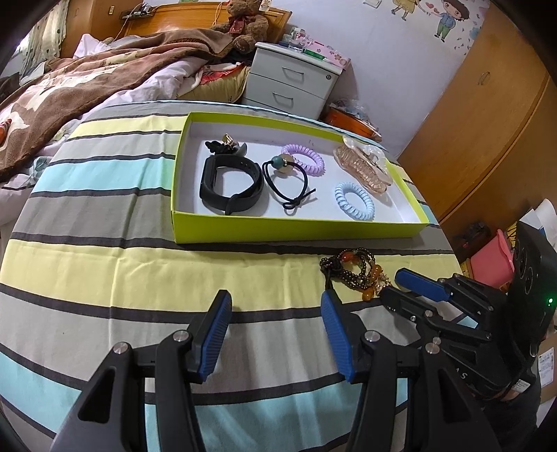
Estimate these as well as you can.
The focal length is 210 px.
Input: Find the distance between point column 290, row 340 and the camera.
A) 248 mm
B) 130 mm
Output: B) 130 mm
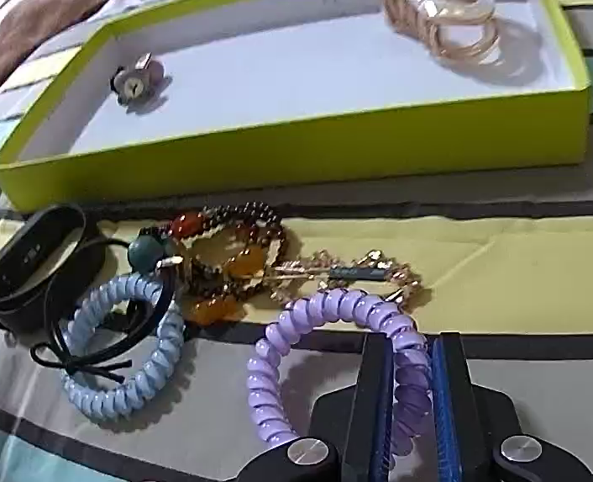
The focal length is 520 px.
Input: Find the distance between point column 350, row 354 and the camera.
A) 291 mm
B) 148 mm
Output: B) 148 mm
